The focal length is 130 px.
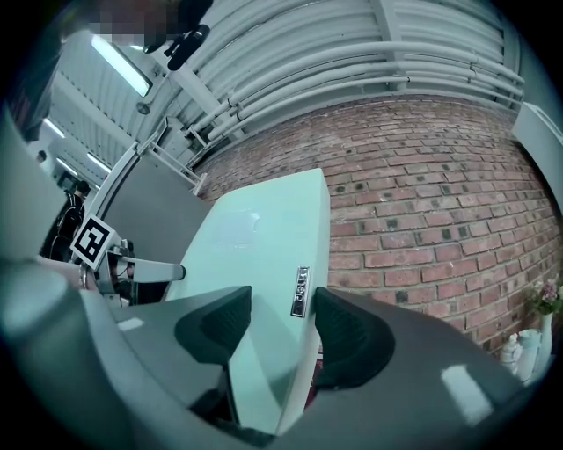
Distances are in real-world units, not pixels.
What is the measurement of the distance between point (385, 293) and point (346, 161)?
560mm

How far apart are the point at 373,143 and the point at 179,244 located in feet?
3.332

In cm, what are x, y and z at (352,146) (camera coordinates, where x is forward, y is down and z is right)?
(58.6, -39.1, 35.0)

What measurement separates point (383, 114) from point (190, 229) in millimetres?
1282

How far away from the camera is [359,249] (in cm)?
39.3

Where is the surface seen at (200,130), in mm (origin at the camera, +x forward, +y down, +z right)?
(1210, -1067, -975)

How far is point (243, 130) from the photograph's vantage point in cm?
129.2

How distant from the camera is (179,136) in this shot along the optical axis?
1.260m

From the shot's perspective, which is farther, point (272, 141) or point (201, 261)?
point (272, 141)

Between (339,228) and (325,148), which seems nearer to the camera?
(339,228)

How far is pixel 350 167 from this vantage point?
0.539 meters

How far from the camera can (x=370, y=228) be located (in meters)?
0.401

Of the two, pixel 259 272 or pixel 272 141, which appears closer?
pixel 259 272

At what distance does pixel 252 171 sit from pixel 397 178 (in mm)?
842

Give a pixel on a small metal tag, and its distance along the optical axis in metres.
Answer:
(301, 291), 0.092 metres

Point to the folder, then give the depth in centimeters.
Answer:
(263, 236), 12.6 centimeters

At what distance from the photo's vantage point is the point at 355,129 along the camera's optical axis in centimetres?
62.8

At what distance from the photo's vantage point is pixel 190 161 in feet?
5.091

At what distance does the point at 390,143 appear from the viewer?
19.27 inches
